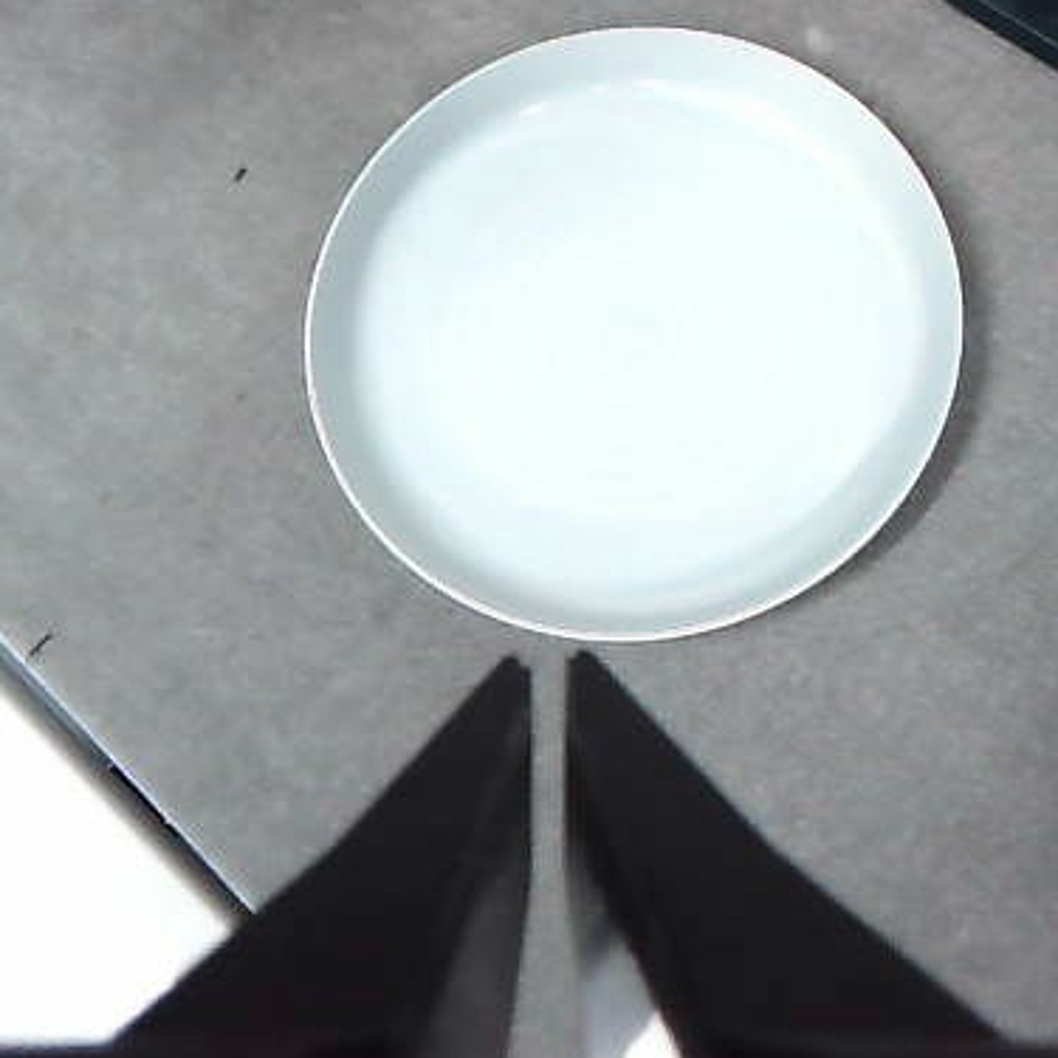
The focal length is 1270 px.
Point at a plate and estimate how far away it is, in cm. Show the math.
Location: (636, 317)
Edge pixels: (306, 334), (960, 334)
Apparent span = 960 − 306 = 654 px
Physical span ≈ 18.5 cm
Depth = focal length × physical span / apparent span = 1270 × 18.5 / 654 = 35.9 cm
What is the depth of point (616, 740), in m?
0.102
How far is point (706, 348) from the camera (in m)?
0.367
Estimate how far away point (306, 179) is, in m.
0.410
